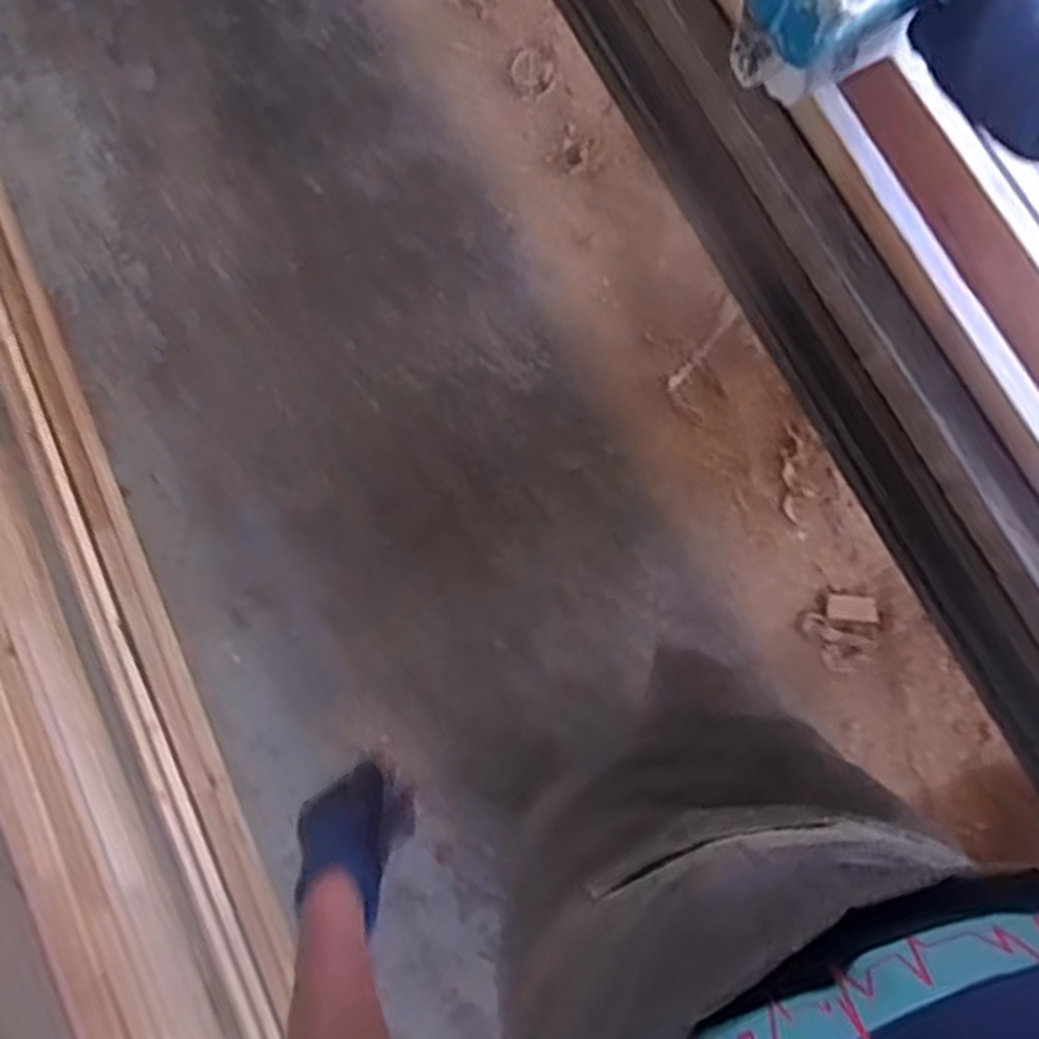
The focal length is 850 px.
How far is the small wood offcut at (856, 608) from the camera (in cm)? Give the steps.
Opposite edges: (825, 606), (879, 611)
Physical size ≈ 8.6 cm
Apparent size = √((879 - 825)² + (611 - 606)²) = 54 px
Distance = focal length · physical size / apparent size = 850 · 8.6 / 54 = 135.4 cm
